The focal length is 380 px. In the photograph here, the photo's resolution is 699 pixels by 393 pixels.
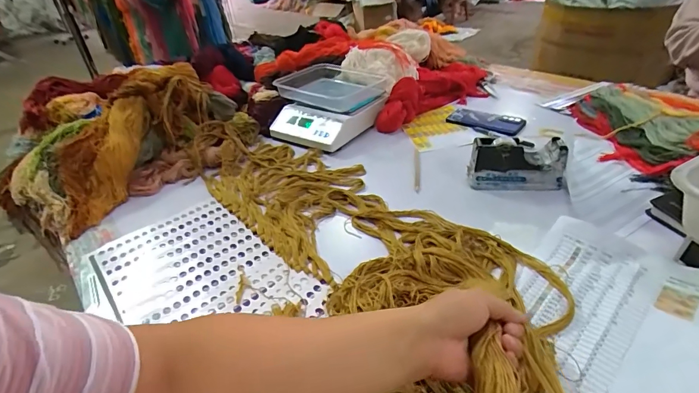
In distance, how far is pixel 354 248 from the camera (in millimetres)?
580

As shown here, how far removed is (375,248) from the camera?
0.574 m

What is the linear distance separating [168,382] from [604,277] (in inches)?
19.51

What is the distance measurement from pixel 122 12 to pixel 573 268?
217.2 centimetres

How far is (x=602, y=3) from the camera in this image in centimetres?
203.5

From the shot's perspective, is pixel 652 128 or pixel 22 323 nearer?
pixel 22 323

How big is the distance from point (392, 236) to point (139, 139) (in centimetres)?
54.8

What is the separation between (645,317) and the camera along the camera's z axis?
0.428 m

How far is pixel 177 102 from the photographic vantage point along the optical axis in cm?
77.5

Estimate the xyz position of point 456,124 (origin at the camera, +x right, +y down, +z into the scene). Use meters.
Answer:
(0.249, -0.166, 0.882)

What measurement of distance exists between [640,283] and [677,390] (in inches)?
5.18

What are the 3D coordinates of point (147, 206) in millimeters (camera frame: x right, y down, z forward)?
(-381, 18, 716)

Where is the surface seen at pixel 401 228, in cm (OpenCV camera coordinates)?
(7.9, 5.0, 58.6)

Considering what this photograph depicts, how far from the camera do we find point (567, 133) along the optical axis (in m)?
0.774

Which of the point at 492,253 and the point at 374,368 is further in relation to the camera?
the point at 492,253

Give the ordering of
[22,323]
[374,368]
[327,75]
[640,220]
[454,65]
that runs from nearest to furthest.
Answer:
[22,323] → [374,368] → [640,220] → [327,75] → [454,65]

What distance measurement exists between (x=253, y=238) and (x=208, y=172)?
275mm

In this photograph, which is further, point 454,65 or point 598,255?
point 454,65

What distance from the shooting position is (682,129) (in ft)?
2.177

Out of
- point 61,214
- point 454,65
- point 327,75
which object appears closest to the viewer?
point 61,214

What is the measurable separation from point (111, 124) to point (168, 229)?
28.3 centimetres

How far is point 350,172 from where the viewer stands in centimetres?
73.3

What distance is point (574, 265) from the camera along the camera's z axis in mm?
500
